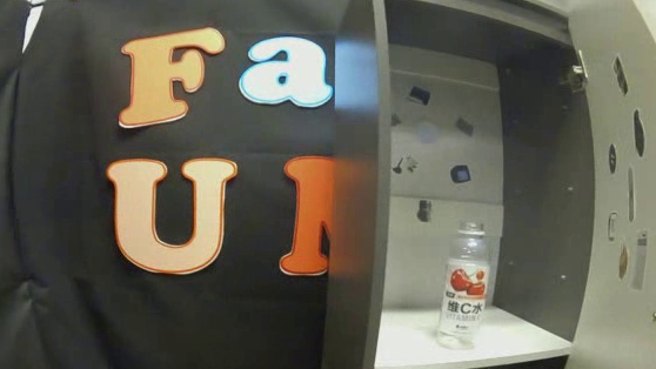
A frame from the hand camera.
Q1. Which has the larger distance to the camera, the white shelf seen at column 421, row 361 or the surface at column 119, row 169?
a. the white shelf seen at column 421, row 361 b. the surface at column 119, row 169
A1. b.

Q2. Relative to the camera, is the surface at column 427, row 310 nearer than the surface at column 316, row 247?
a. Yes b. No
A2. a.

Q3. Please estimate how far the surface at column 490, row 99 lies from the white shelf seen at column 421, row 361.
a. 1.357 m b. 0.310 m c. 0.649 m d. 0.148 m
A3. c.

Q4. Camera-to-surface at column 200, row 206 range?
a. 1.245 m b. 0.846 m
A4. b.

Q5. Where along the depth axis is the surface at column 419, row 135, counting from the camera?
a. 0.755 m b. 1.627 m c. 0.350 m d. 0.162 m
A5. a.

